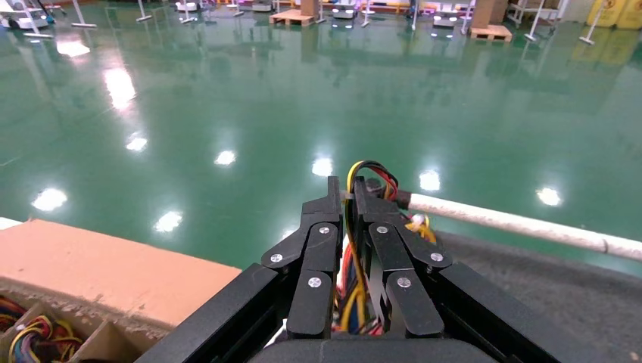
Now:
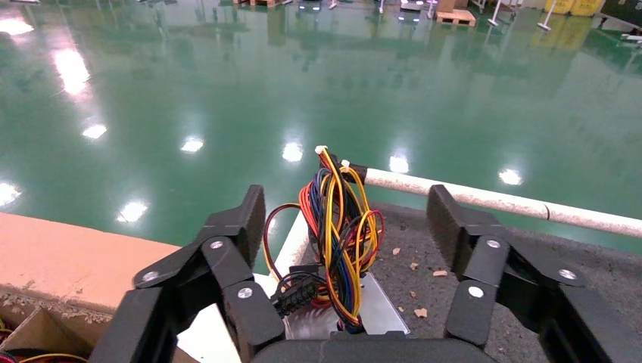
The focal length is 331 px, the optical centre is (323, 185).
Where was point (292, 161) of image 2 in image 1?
[323, 177]
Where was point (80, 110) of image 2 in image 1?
[127, 126]
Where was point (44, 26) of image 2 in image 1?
[99, 47]
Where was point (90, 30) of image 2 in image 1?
[137, 51]
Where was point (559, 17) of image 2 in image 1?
[603, 30]
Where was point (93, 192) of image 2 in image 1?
[136, 203]
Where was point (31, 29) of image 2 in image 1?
[88, 51]
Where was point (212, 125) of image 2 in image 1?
[246, 141]
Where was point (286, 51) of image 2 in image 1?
[319, 68]
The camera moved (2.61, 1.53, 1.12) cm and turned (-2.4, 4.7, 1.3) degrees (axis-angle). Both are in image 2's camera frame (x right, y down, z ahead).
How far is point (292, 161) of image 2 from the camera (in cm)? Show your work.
In image 1: (323, 177)
Lens distortion: small
Without the rotation = (323, 177) rotated by (2.4, -4.7, -1.3) degrees = (295, 163)
Parallax in x = 295 - 292 = 3 px, too small to triangulate
Depth ≈ 219.8 cm
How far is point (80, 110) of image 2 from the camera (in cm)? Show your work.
In image 1: (127, 126)
Lens distortion: small
Without the rotation = (127, 126) rotated by (2.4, -4.7, -1.3) degrees = (85, 113)
Parallax in x = 85 - 80 = 5 px, too small to triangulate
Depth ≈ 249.4 cm
